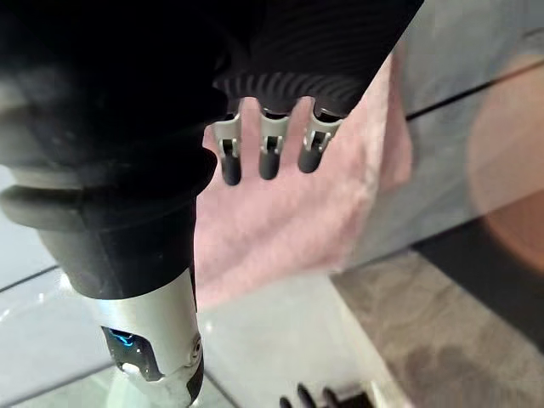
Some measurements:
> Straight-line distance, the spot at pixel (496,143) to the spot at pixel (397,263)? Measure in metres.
0.255 m.
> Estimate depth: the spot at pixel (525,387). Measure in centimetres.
27.4 cm.
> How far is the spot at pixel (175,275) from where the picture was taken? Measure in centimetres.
7.0 cm.
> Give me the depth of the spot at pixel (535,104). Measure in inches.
15.6 in.
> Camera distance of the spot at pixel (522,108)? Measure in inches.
15.6 in.
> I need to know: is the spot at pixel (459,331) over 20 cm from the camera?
Yes.
